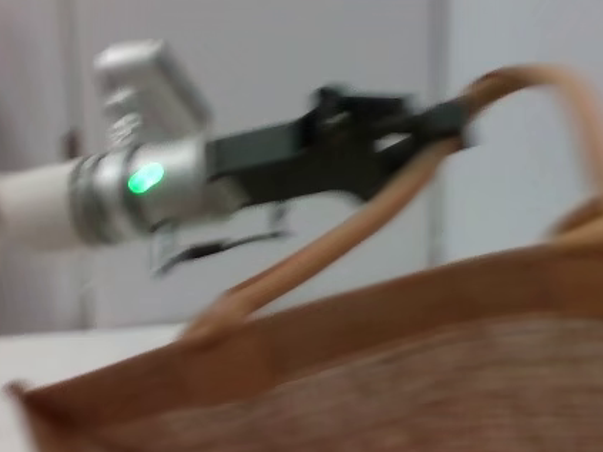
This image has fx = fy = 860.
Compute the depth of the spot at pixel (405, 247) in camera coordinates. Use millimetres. roughly 873 millimetres
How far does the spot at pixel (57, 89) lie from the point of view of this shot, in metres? roughly 0.787 metres
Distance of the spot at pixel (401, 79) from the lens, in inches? roughly 31.3 inches
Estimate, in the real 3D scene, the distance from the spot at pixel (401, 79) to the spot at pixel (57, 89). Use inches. roughly 12.5 inches
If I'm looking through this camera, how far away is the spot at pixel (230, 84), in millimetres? roughly 789 millimetres
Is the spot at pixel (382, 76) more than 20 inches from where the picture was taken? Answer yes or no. yes
